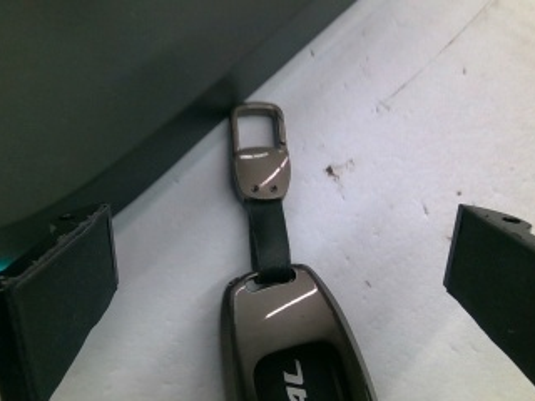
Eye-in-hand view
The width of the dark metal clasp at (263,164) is 2.0 centimetres.
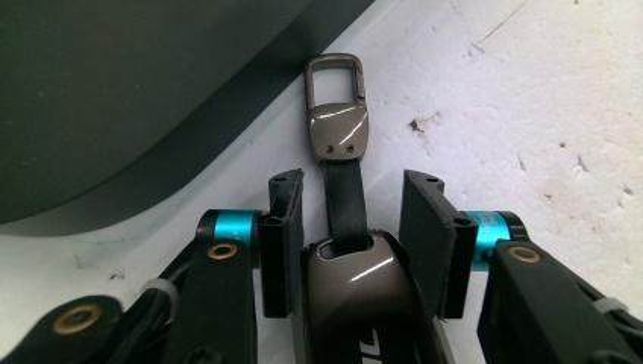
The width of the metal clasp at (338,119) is 1.9 centimetres.
